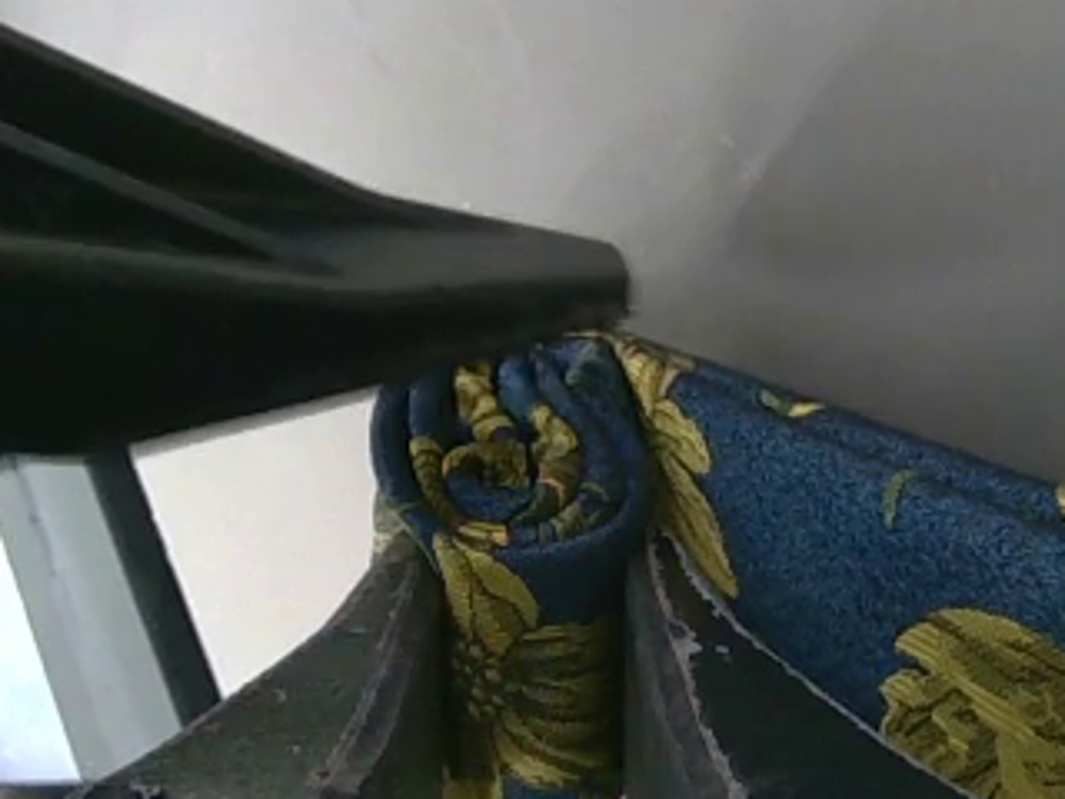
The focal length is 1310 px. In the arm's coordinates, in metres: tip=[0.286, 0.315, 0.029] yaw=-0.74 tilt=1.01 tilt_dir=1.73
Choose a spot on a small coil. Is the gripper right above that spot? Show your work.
Small coil: pixel (520, 457)
Where the gripper would land: (647, 515)
Gap right in the image ≈ 0.003 m
Gap up in the image ≈ 0.013 m
Image right, in the arm's axes = (cos(yaw), sin(yaw)) = (cos(-0.74), sin(-0.74)) = (0.738, -0.674)
Image up, in the arm's axes = (-sin(yaw), cos(yaw)) = (0.674, 0.738)
Move = gap right × image right + gap up × image up = 0.003 × (0.738, -0.674) + 0.013 × (0.674, 0.738) = (0.011, 0.008) m
New position = tip + move = (0.286, 0.315) + (0.011, 0.008) = (0.297, 0.323) m
Length of the move = √(0.011² + 0.008²) = 0.014 m
Lined up (within 0.02 m)? 0.014 < 0.02, so yes
